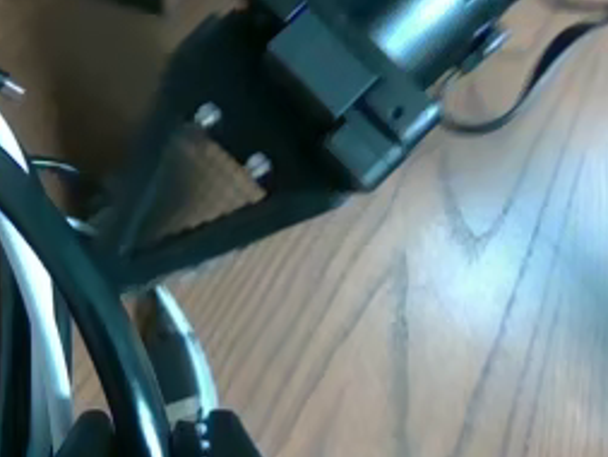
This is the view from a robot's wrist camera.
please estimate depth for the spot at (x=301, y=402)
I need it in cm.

28.6

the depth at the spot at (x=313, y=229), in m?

0.331

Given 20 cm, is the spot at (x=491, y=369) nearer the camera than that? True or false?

false

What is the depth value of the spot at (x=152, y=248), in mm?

234

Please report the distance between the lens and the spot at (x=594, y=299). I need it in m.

0.463

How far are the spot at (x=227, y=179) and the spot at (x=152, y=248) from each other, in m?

0.075

